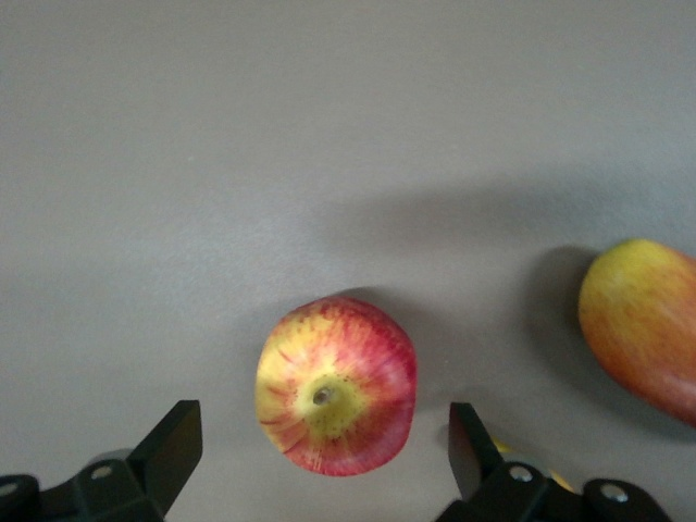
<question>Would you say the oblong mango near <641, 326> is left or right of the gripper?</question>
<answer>Right</answer>
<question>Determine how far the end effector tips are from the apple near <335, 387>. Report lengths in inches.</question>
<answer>0.6 in</answer>
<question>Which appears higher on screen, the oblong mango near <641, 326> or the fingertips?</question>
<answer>The oblong mango near <641, 326></answer>
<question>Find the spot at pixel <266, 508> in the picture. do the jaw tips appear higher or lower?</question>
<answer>Higher</answer>
